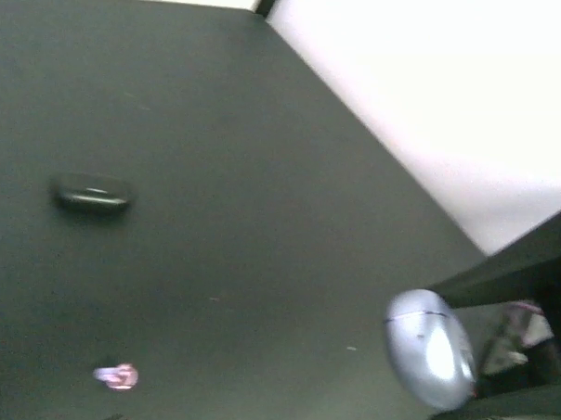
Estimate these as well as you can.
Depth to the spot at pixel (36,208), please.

about 13.9 inches

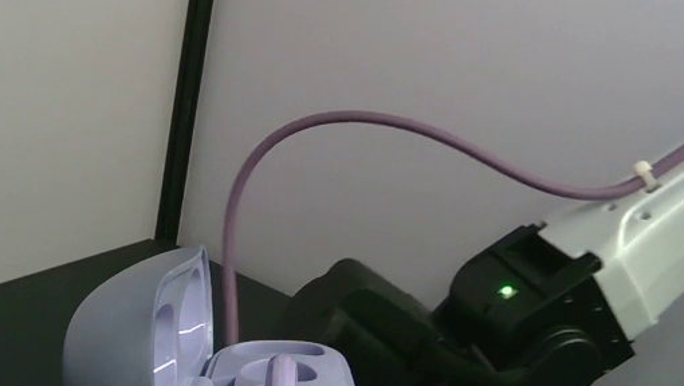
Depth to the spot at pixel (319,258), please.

about 34.4 inches

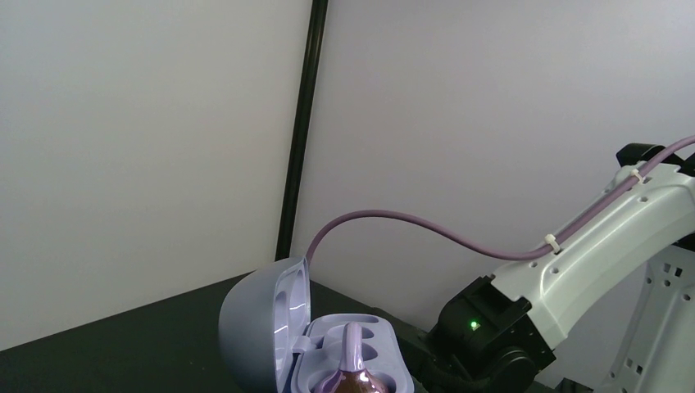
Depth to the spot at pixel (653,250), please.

about 11.4 inches

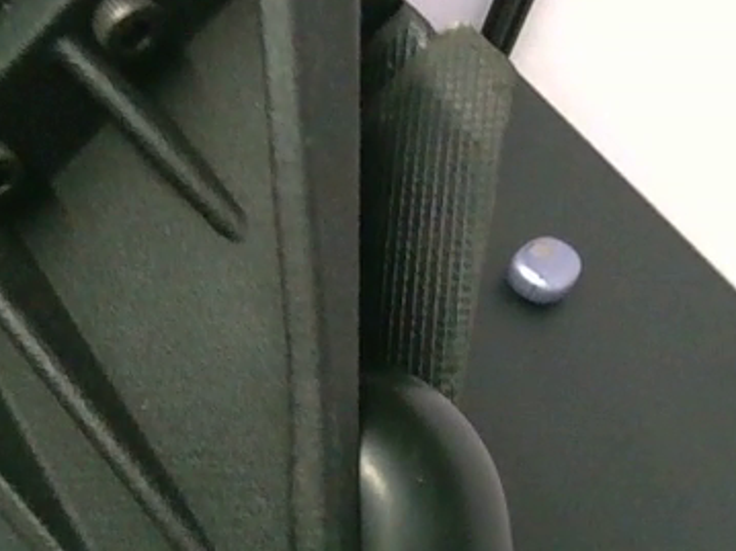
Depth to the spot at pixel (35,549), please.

about 3.4 inches

